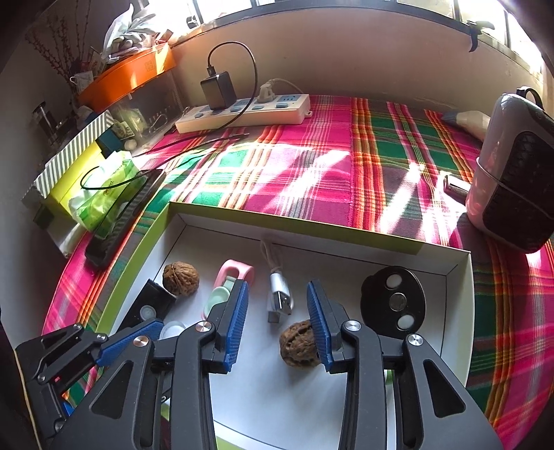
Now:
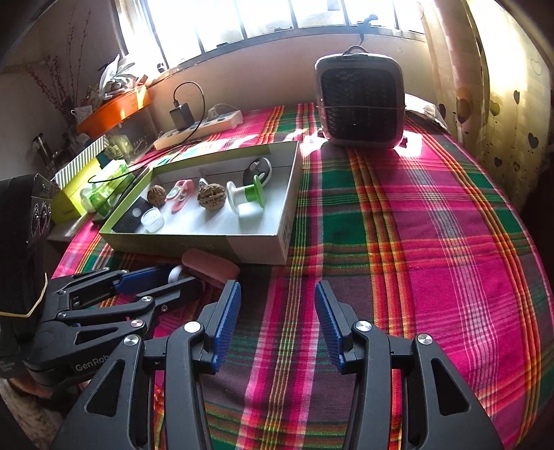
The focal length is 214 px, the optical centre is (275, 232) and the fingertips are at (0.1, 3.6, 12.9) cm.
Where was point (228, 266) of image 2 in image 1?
out of view
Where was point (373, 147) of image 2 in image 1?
[511, 249]
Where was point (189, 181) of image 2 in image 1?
[248, 269]
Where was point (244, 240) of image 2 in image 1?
out of view
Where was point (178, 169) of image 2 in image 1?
[221, 219]
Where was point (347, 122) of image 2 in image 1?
[504, 210]
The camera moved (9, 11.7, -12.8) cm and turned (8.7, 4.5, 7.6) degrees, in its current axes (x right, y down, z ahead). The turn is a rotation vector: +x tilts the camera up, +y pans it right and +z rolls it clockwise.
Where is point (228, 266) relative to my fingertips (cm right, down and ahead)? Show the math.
In image 1: out of view, so can't triangulate
Depth by eye ≈ 15.4 cm
Right of the camera = (x - centre x) × depth / focal length = (228 - 275) × 15.4 / 214 = -3.4 cm
Down from the camera = (y - centre y) × depth / focal length = (266 - 232) × 15.4 / 214 = 2.4 cm
Offset = (right, down, depth) - fingertips = (-3.4, 2.4, 15.4) - (0.1, 3.6, 12.9) = (-3.5, -1.2, 2.5) cm
Between the fingers? no
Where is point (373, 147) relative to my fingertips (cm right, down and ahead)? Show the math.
In image 1: (511, 249)
Lens distortion: too large to triangulate
Depth by eye ≈ 24.9 cm
Right of the camera ≈ 13.2 cm
Down from the camera ≈ -11.4 cm
Offset = (right, down, depth) - fingertips = (13.2, -11.4, 24.9) - (0.1, 3.6, 12.9) = (13.1, -15.0, 12.0) cm
Between the fingers? no
